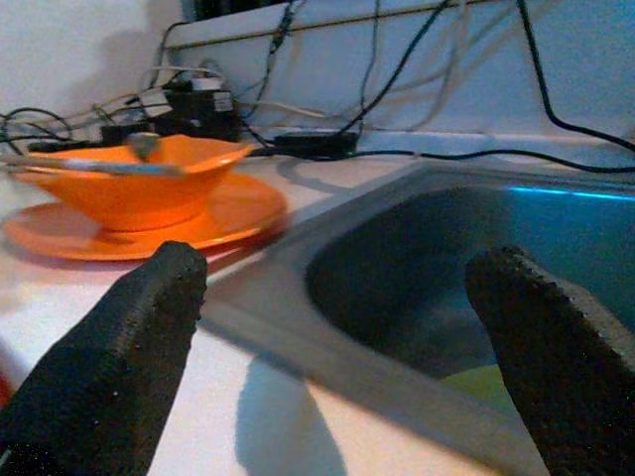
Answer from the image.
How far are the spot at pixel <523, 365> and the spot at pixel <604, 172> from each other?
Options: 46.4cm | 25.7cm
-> 46.4cm
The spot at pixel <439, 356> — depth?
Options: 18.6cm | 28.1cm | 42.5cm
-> 42.5cm
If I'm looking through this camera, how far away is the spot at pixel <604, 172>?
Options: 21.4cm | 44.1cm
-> 44.1cm
